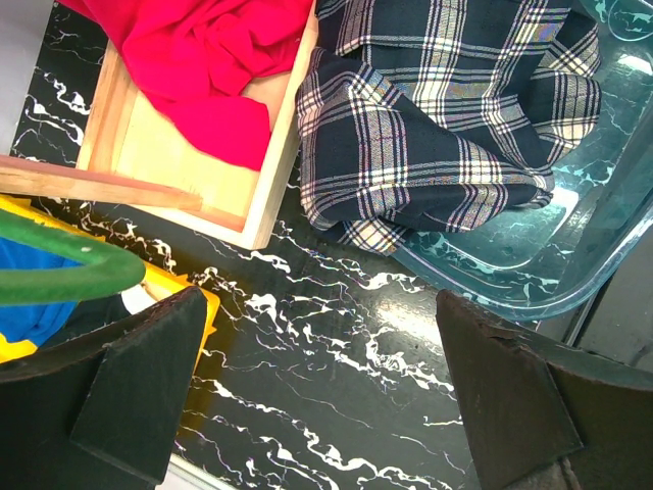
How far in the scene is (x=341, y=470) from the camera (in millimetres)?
472

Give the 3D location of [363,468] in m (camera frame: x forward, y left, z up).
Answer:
(0.466, -0.042, -0.259)

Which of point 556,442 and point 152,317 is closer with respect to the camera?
point 556,442

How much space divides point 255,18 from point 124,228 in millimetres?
301

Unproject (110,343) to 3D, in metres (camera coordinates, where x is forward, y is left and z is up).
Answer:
(0.089, 0.049, -0.021)

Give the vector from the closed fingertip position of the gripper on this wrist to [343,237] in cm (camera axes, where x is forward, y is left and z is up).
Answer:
(23.5, -1.7, 3.0)

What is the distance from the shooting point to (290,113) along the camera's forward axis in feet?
1.340

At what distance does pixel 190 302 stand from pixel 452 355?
3.51 inches

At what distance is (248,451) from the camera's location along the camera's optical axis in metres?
0.494

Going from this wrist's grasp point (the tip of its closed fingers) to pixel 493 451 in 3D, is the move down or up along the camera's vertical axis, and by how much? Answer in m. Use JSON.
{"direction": "down", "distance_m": 0.033}

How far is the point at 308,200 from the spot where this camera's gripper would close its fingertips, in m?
0.207

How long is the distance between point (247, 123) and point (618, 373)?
0.418 metres

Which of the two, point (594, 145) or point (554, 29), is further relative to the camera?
point (594, 145)

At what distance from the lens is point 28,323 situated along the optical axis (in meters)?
0.503

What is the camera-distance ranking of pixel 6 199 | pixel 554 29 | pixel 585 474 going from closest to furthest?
pixel 585 474 < pixel 554 29 < pixel 6 199

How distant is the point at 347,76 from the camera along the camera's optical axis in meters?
0.304

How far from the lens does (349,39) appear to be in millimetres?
320

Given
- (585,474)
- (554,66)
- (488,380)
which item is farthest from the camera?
(554,66)

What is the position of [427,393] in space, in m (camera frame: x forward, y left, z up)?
(0.448, -0.112, -0.164)

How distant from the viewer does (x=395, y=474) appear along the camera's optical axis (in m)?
0.459

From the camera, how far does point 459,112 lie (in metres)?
0.364

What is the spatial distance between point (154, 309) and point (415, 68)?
29.1 centimetres

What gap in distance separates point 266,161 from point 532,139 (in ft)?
0.863

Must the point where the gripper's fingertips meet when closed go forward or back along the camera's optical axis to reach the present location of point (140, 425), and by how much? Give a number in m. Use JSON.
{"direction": "back", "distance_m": 0.053}

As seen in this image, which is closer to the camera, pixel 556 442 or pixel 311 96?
pixel 556 442

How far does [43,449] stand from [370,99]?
0.298 meters

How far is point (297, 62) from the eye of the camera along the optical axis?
405 millimetres
